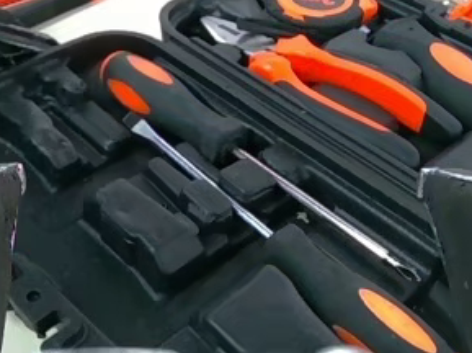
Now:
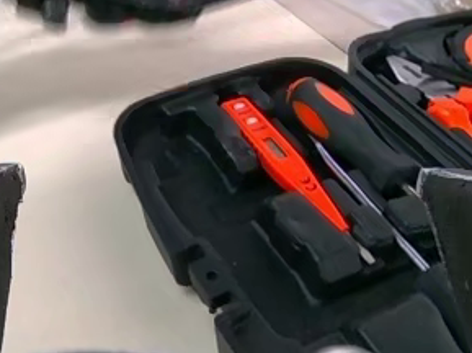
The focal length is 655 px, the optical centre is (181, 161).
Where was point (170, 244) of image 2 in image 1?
out of view
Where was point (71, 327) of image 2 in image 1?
out of view
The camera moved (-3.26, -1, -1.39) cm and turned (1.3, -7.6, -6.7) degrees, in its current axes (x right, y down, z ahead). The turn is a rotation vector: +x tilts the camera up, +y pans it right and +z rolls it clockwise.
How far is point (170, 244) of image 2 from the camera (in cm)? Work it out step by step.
In image 1: out of view, so can't triangulate
Depth by eye ≈ 28.7 cm
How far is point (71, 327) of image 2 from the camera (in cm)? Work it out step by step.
In image 1: out of view, so can't triangulate
Depth by eye ≈ 28.5 cm
